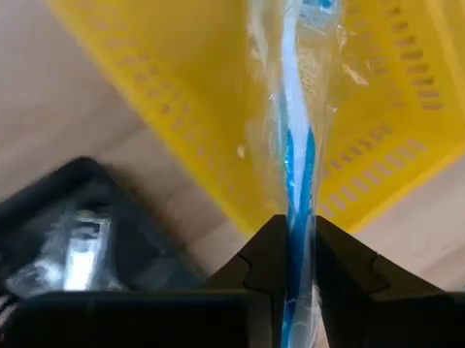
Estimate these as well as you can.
The yellow slotted plastic bin at pixel (167, 48) — how much sideways and how much up or down to line up?
Options: 0.059 m left / 0.062 m down | 0.059 m left / 0.062 m up | 0.059 m right / 0.062 m down | 0.059 m right / 0.062 m up
0.059 m left / 0.062 m up
Robot self-check: advance 0.12 m in gripper direction; still short of the yellow slotted plastic bin at pixel (167, 48)?
Options: Yes | No
No
